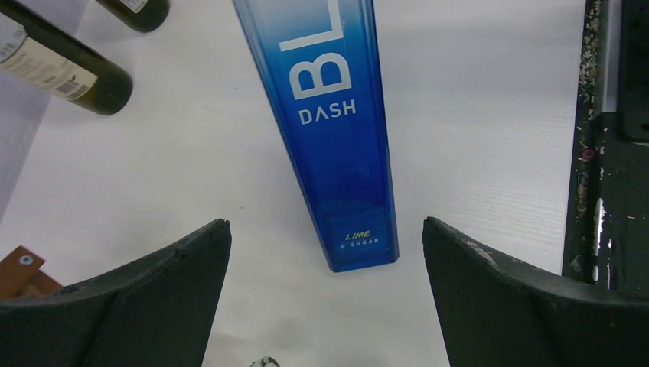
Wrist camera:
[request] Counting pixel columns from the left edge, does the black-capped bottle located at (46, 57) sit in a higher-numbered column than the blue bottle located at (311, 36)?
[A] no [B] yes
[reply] A
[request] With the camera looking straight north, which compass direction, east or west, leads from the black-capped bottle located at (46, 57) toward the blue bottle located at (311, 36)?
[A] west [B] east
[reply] B
